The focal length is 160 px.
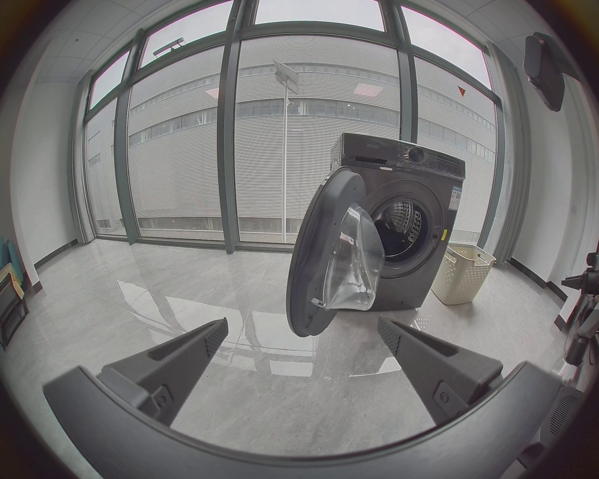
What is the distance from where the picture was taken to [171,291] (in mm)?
869

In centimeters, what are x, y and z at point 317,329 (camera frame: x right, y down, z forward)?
(4.3, 20.9, 34.6)

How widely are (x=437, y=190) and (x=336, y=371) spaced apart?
843 mm

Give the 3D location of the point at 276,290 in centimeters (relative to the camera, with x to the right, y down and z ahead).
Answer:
(-13.6, 32.2, 97.6)

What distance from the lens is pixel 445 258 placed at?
0.810 metres

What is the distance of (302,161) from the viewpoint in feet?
4.041

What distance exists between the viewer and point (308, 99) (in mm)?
1027

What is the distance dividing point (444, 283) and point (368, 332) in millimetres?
635

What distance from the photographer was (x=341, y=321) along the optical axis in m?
0.762

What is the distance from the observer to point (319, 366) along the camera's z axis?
1.764ft

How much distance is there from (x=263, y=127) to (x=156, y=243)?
5.584ft

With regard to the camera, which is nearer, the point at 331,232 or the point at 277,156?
the point at 331,232

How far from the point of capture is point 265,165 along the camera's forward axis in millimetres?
1259

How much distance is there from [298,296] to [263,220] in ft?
4.146

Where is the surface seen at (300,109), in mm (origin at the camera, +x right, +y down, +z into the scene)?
(14, -1017, 1068)

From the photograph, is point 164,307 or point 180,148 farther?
point 180,148

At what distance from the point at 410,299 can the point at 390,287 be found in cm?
18.1

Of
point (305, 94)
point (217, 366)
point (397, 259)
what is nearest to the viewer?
point (217, 366)

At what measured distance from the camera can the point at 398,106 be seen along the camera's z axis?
3.245 feet

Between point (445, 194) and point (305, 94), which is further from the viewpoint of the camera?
point (305, 94)

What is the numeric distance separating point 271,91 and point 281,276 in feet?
4.776

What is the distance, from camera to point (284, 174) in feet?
4.205

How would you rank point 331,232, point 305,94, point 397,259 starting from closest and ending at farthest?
point 331,232 → point 397,259 → point 305,94
